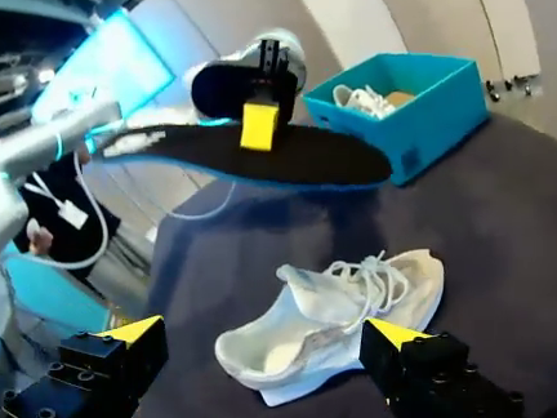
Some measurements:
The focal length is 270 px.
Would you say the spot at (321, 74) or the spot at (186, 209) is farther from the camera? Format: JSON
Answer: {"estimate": "spot at (321, 74)"}
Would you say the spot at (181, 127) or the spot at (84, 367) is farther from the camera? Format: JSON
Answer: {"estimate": "spot at (181, 127)"}
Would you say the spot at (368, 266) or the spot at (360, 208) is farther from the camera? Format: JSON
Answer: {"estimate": "spot at (360, 208)"}
